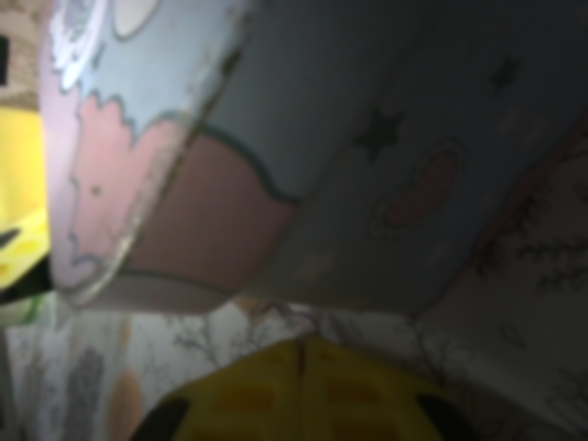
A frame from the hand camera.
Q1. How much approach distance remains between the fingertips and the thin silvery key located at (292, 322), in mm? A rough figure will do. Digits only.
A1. 19

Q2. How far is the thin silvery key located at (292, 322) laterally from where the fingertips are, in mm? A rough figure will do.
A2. 2 to the left

